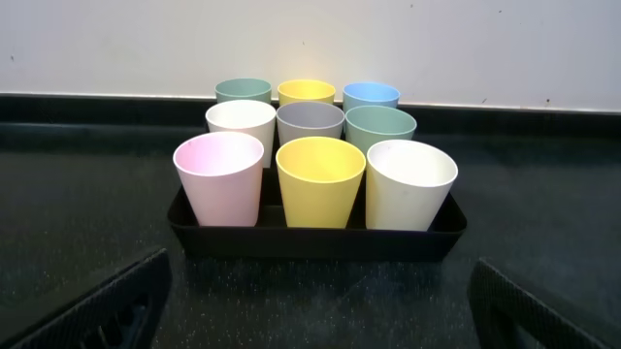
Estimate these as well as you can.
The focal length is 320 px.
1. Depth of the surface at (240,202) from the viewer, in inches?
11 inches
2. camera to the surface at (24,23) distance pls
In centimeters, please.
41 centimeters
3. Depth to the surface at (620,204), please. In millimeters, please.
368 millimeters
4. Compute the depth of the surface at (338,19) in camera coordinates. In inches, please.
16 inches
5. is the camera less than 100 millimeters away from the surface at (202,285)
No
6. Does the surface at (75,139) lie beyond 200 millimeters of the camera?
Yes
